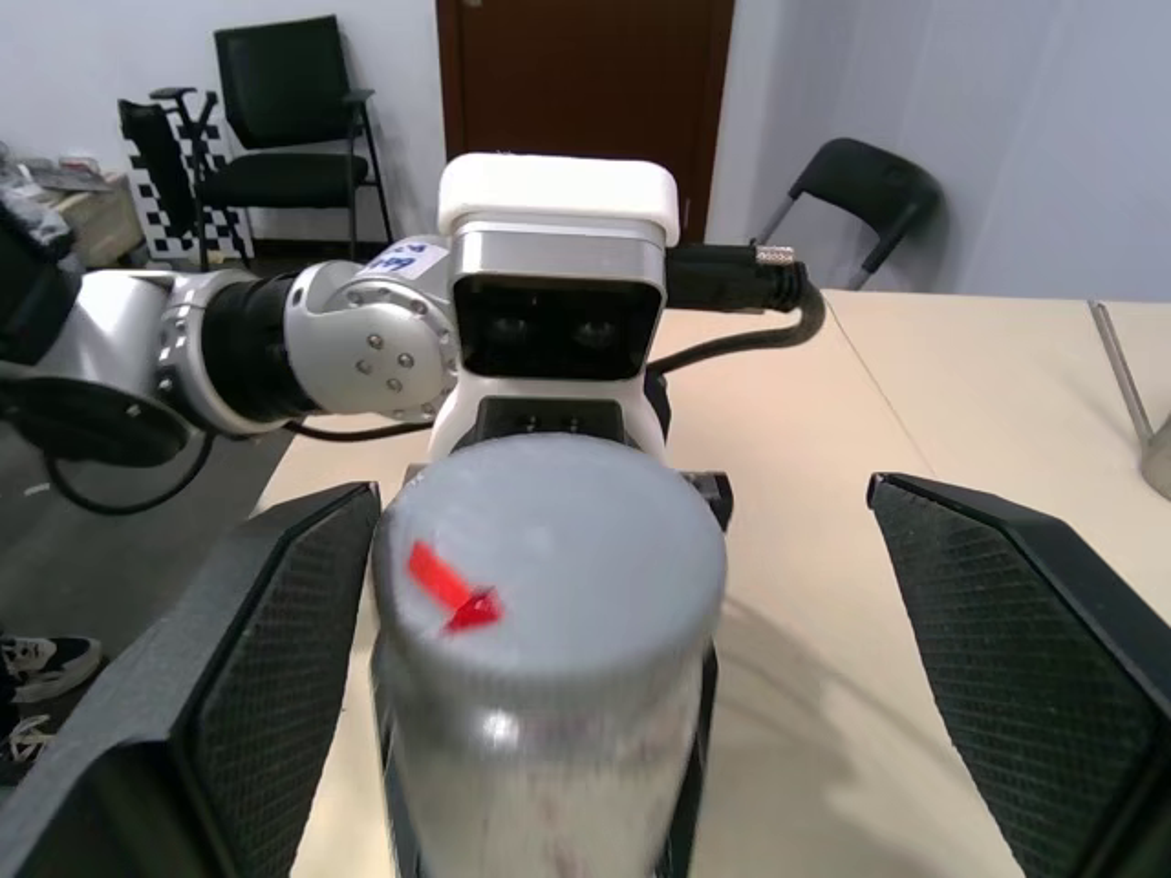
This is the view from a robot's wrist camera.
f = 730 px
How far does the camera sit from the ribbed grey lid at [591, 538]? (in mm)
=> Roughly 96 millimetres.
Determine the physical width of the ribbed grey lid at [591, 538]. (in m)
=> About 0.046 metres across.
